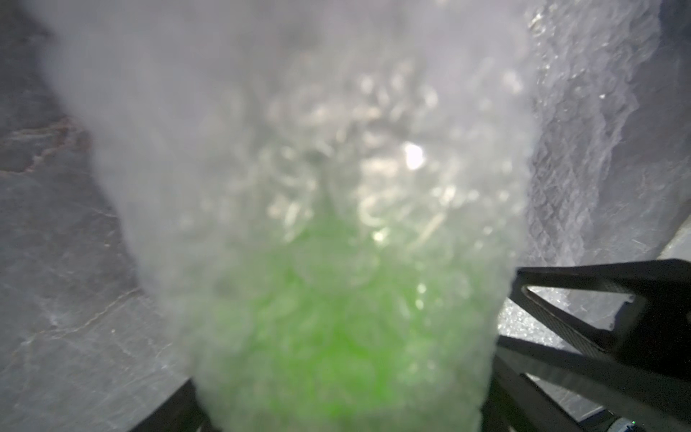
I'm trying to figure out if the spot at pixel (122, 216) or the spot at pixel (568, 190) is closer to the camera. Which? Return JSON. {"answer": "spot at pixel (122, 216)"}
How far does the spot at pixel (238, 368) lie from the point of view of this shot? Give it in centimetres. A rough figure will do. Return JSON. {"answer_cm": 6}
which one closer to camera, the spot at pixel (113, 378) or the spot at pixel (186, 48)? Return JSON. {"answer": "spot at pixel (186, 48)"}
Does the spot at pixel (209, 390) lie beyond 2.8 cm of the camera? Return JSON. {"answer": true}
Quick sanity check: the spot at pixel (194, 415) more than 2.6 cm out from the camera? Return JSON. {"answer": true}
For the log: distance between the spot at pixel (568, 190) and the spot at pixel (113, 378)? Give it in centimetres. A rough figure will do. Return JSON. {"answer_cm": 27}
